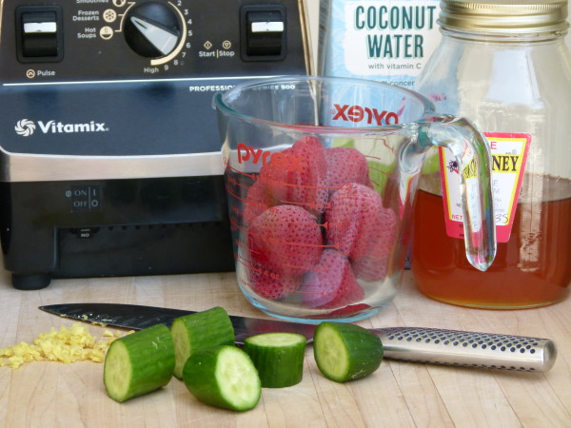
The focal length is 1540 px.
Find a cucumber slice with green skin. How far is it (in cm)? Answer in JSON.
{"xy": [139, 363], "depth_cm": 77.0}
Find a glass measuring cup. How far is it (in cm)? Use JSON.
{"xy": [337, 190], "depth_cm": 83.9}
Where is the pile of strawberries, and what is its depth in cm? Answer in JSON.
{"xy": [317, 226], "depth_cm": 84.1}
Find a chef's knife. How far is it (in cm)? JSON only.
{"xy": [390, 338], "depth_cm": 82.9}
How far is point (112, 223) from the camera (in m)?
0.918
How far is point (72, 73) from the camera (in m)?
0.899
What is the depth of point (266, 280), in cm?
86.5
